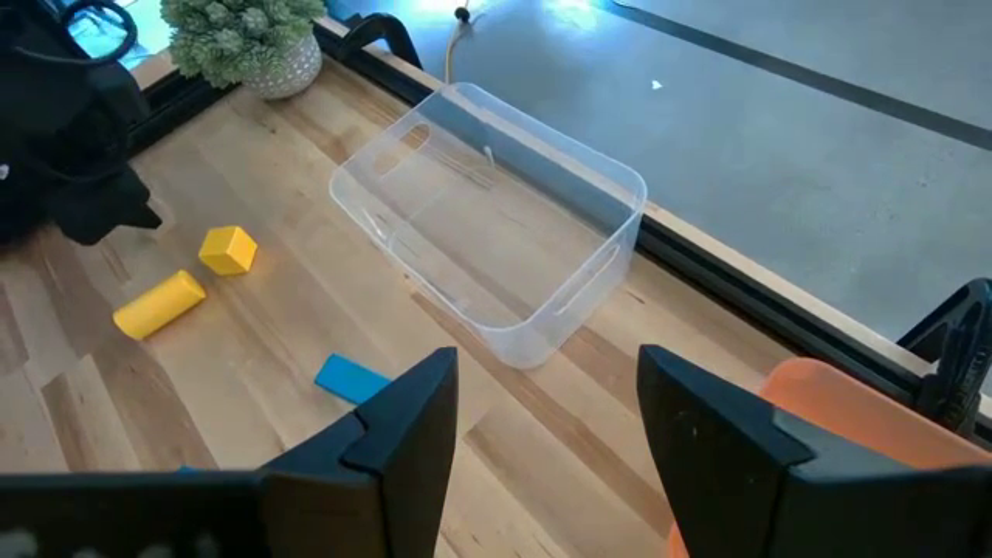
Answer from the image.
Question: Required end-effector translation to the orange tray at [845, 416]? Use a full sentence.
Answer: I can touch the orange tray at [845, 416] with my fingertips by moving 16.4 cm right, 10.1 cm down and 12.1 cm forward.

